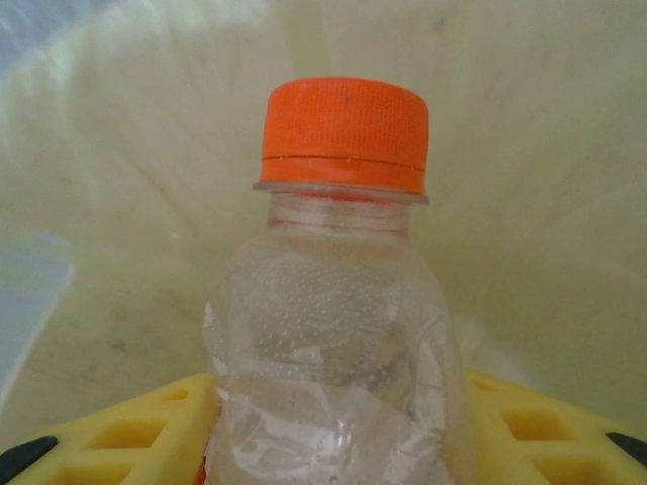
(1) Give an estimate of the overall length of the orange cap at [336, 130].
Solution: ~1.3 in.
(2) What is the distance between the camera and the orange cap at [336, 130]?
Solution: ~2.9 in.
(3) width of the orange cap at [336, 130]?
Solution: ~0.8 in.
